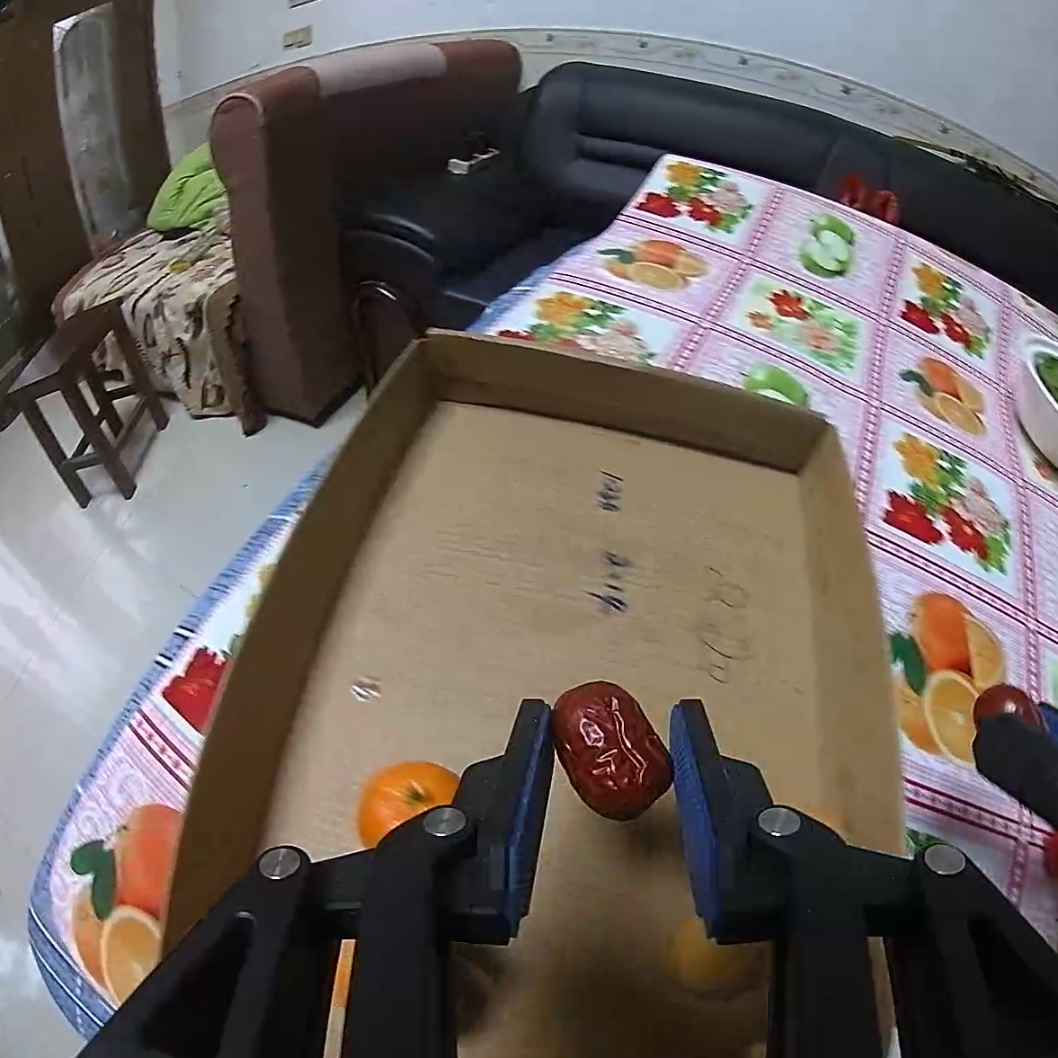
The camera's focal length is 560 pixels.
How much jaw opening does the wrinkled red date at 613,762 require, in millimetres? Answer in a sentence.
Width-wise, the wrinkled red date at 613,762 comes in at 21 millimetres.
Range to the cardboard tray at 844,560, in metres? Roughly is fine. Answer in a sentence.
Seen from the camera, the cardboard tray at 844,560 lies at a depth of 0.22 metres.
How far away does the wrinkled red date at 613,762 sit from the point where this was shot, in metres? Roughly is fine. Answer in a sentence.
The camera sees the wrinkled red date at 613,762 at a depth of 0.11 metres.
